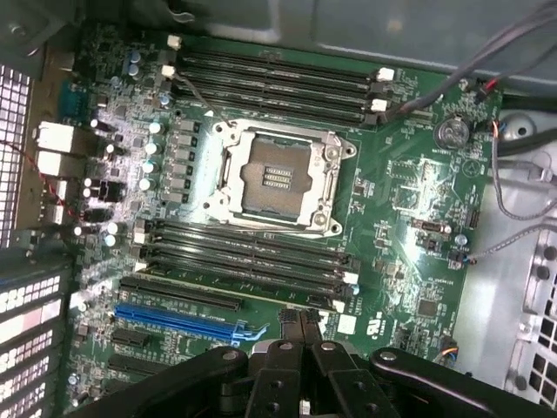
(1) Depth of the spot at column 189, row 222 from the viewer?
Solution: 0.252 meters.
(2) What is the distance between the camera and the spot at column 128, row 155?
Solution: 0.254 meters.
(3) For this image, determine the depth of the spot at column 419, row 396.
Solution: 0.090 meters.
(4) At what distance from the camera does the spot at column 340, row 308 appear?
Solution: 0.226 meters.
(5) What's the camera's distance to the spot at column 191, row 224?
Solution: 0.251 meters.
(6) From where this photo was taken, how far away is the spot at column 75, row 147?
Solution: 0.233 meters.
